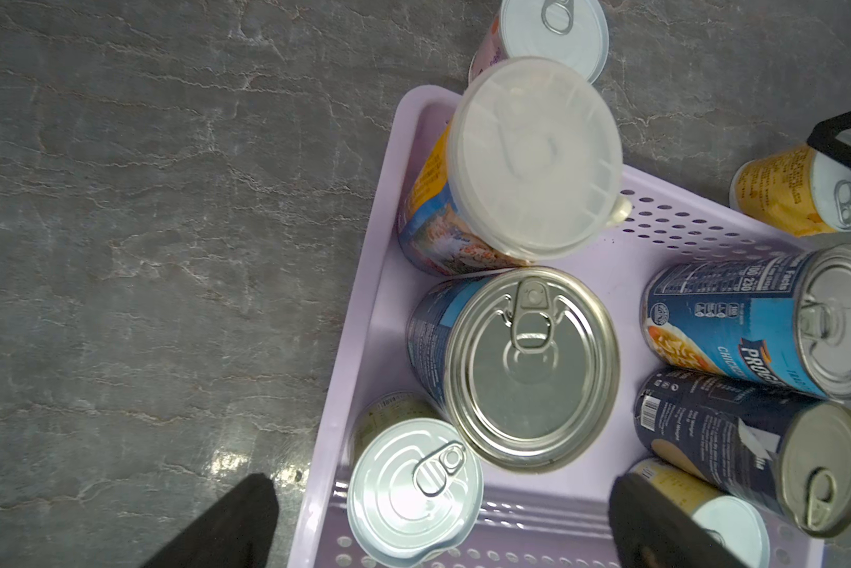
1. How far sideways must you move the gripper to be aligned with the pink can? No need to be exact.
7 centimeters to the right.
2. Check the wrist cam and decide if the hand goes up or down to aim at the pink can.
Up.
3. The pink can — how far ahead of the fingertips along the approach axis? No need to be exact.
20 centimeters.
